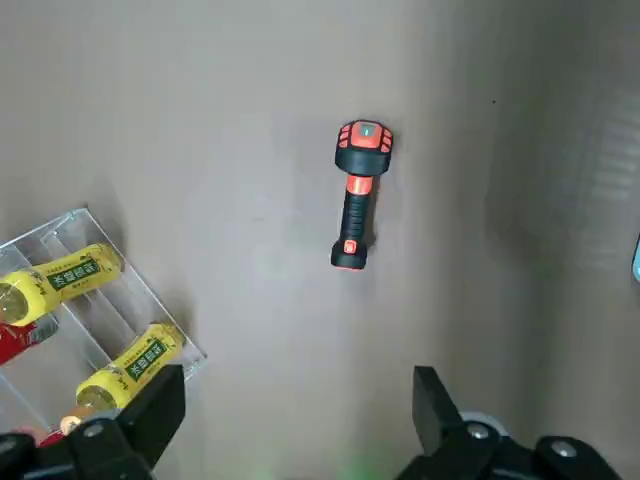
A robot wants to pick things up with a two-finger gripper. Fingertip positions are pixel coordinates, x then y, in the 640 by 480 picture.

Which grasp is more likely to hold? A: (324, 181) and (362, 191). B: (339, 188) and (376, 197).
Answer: B

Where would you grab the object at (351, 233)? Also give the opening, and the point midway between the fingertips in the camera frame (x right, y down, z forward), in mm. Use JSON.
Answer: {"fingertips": [[337, 192], [377, 197]], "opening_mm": 53, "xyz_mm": [47, -67, 516]}

